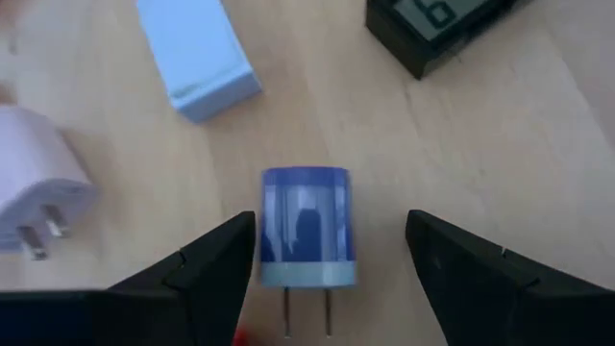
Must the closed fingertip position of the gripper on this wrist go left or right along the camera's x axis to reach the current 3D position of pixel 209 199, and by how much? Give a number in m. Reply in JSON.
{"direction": "left", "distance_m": 0.050}

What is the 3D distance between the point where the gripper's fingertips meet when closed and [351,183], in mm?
18

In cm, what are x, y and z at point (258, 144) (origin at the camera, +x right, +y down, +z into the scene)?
(-2.0, -1.1, 12.8)

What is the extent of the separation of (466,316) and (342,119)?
7.8 cm

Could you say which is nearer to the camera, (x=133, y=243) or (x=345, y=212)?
(x=345, y=212)

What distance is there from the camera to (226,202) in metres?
0.125

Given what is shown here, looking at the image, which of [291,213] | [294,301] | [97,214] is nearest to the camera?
[291,213]

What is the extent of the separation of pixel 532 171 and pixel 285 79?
9.9 centimetres

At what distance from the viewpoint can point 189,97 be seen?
0.120 meters

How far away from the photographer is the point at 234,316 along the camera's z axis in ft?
0.280

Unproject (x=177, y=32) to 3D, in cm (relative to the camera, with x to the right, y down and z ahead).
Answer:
(-5.3, -5.7, 12.7)

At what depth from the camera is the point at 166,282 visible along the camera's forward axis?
0.197ft

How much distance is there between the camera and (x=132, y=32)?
15.2 cm

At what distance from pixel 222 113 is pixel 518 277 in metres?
0.116

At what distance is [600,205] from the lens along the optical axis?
0.103 meters

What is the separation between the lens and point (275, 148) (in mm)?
127

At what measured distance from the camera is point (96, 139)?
14.2 cm

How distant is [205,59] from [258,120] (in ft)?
0.103

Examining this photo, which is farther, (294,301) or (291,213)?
(294,301)

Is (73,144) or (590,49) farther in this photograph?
(73,144)

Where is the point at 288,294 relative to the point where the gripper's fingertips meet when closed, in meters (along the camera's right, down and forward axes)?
(-0.017, 0.026, 0.004)

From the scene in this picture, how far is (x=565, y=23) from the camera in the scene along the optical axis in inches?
4.65

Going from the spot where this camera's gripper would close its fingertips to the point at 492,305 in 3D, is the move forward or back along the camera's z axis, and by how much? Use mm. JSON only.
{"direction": "back", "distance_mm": 43}

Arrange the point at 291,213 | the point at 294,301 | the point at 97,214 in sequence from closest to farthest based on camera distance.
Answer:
the point at 291,213
the point at 294,301
the point at 97,214

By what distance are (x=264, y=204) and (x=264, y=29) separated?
0.284ft

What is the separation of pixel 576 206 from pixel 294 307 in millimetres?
103

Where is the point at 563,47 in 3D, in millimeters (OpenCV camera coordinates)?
(97, -46, 116)
